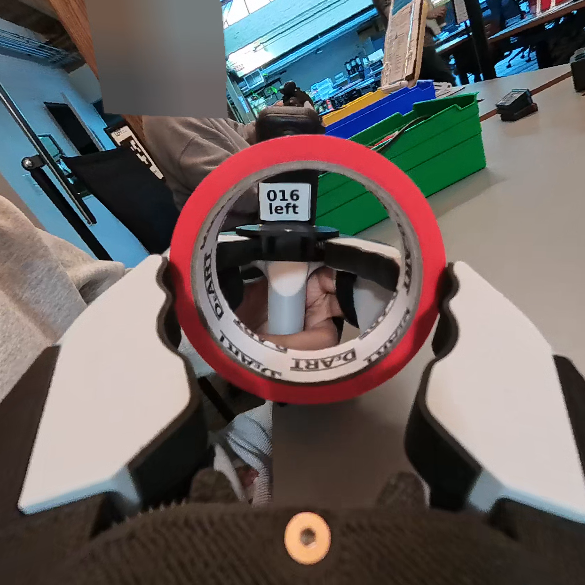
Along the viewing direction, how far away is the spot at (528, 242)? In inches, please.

13 in

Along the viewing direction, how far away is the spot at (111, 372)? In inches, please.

3 in

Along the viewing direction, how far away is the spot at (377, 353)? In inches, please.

6 in

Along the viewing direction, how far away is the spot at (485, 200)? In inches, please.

17 in

